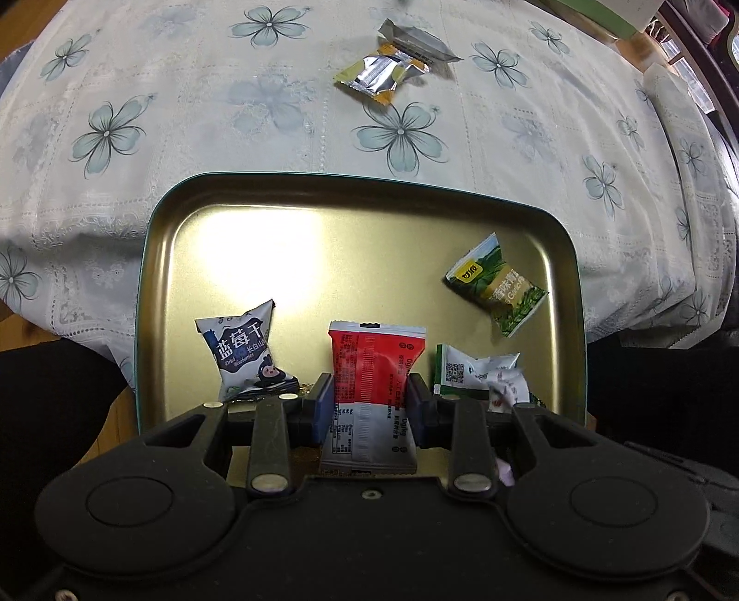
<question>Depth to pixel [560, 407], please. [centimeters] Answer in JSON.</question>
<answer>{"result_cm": 25}</answer>
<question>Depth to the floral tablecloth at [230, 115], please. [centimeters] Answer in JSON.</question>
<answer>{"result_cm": 23}</answer>
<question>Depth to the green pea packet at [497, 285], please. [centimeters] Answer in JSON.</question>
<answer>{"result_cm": 23}</answer>
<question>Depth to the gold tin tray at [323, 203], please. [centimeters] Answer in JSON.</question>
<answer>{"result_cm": 23}</answer>
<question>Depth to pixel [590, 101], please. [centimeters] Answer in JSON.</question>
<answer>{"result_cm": 35}</answer>
